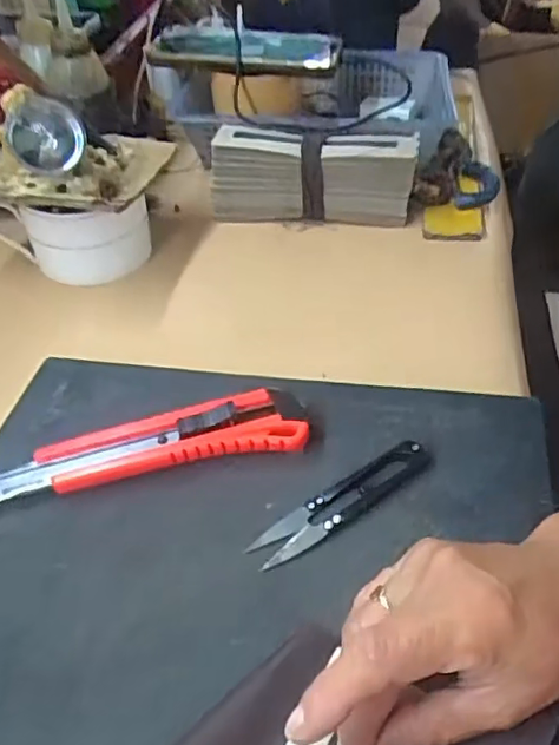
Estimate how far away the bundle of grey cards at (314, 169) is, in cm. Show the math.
Edge pixels: (210, 172), (414, 180)
Physical size ≈ 16.7 cm
Size in the image = √((414 - 210)² + (180 - 172)²) = 204 px
Focal length ≈ 680 px
Distance from the camera = focal length · physical size / size in the image = 680 · 16.7 / 204 = 55.7 cm
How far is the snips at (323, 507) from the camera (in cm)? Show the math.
Edge pixels: (247, 552), (421, 443)
Physical size ≈ 10.1 cm
Size in the image = √((421 - 247)² + (552 - 443)²) = 205 px
Distance from the camera = focal length · physical size / size in the image = 680 · 10.1 / 205 = 33.5 cm
